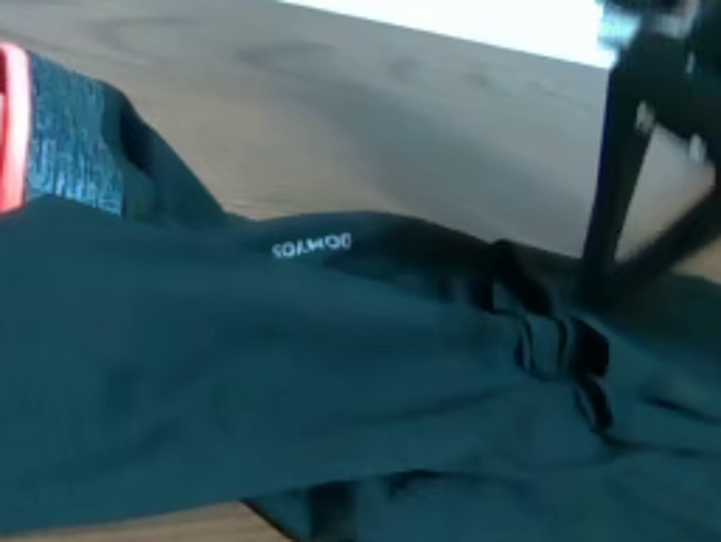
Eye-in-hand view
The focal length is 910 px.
Report the depth value at the point at 74,181. In millimeters, please.
312 mm
Find the depth of the point at 360,223. In millimeters, please.
425 mm
Distance of the point at 615,282 relative to the point at 368,467? In millimeters, please.
103 mm
